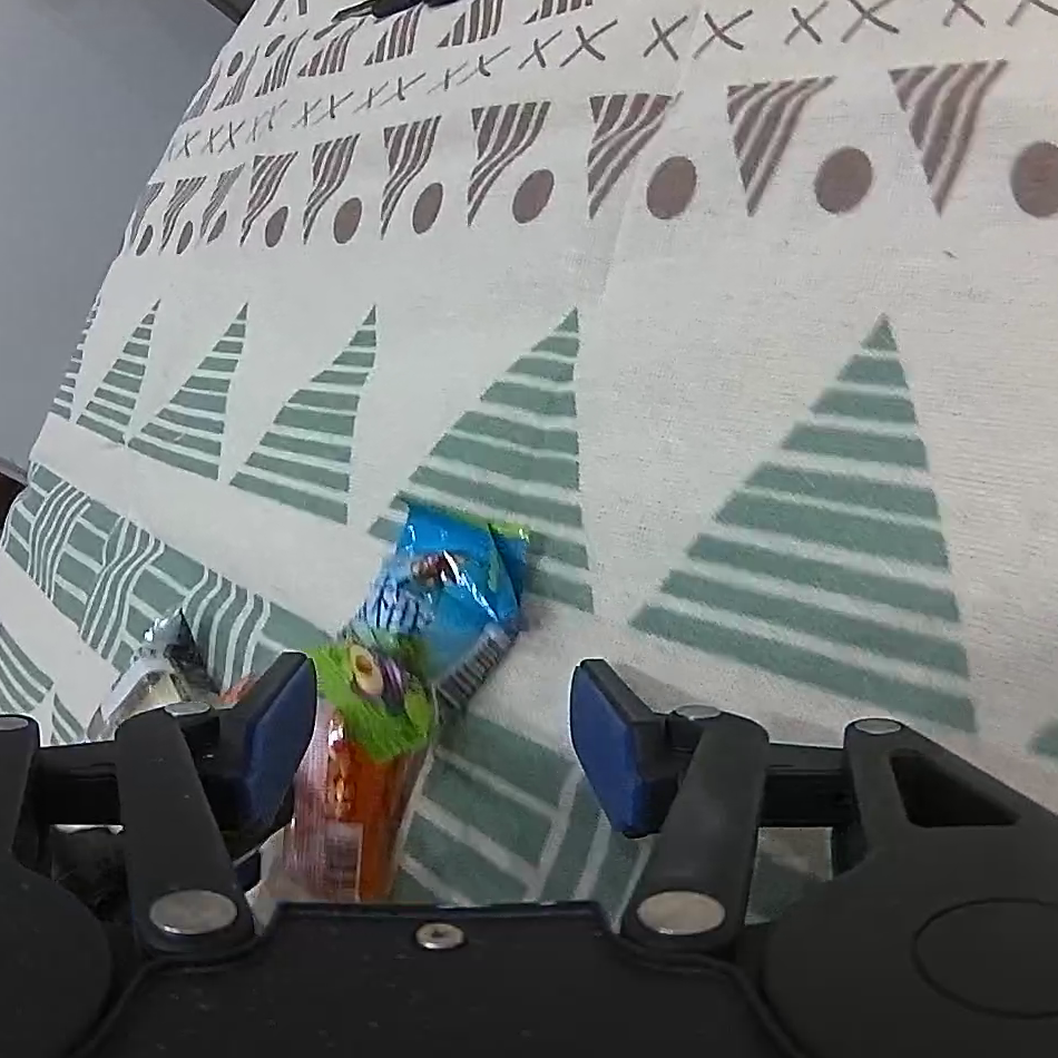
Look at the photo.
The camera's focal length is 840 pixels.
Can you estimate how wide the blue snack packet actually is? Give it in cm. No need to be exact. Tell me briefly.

I'd estimate 3 centimetres.

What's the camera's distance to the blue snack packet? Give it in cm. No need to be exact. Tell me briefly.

The blue snack packet sits about 17 centimetres away.

